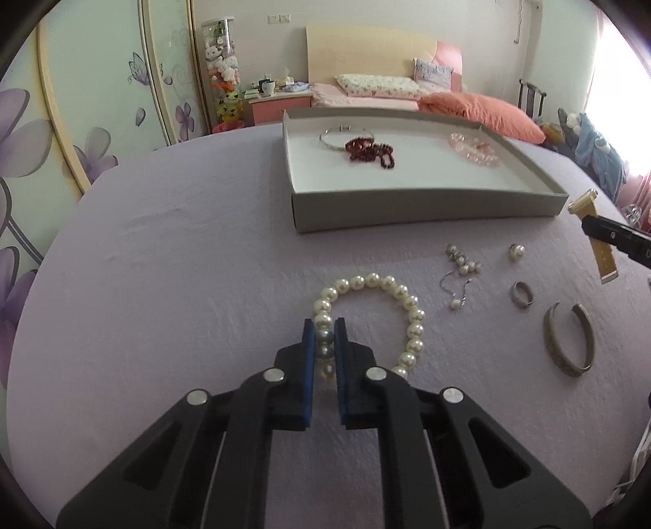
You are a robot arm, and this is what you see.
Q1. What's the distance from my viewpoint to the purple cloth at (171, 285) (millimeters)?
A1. 152 millimeters

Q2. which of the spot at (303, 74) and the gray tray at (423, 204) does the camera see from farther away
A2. the spot at (303, 74)

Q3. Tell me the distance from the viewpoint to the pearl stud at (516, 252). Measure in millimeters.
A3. 163 millimeters

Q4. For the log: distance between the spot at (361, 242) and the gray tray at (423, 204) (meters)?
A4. 0.057 meters

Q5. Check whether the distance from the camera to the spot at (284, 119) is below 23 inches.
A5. yes

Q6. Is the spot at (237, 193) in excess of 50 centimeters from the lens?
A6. no

